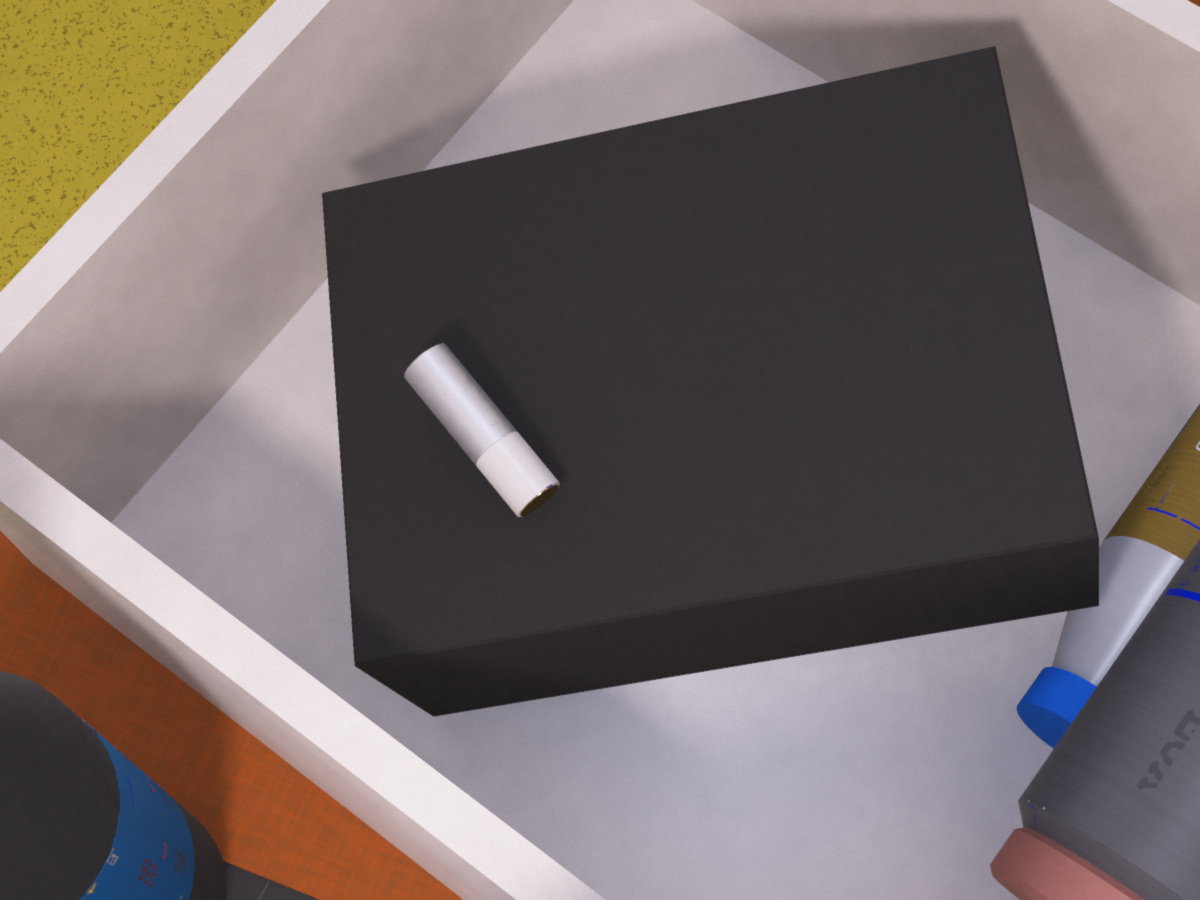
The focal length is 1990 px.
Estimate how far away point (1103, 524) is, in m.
0.608
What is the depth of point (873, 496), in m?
0.513
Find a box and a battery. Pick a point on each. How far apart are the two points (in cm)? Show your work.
Box: pixel (709, 394), depth ≈ 53.2 cm
Battery: pixel (481, 430), depth ≈ 52.4 cm
Gap in the image plane ≈ 6.1 cm
Depth gap = 53.2 - 52.4 = 0.8 cm
Straight-line distance = sqrt(gap in the image plane^2 + depth gap^2) = sqrt(6.1^2 + 0.8^2) = 6.2 cm
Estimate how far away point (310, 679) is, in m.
0.480
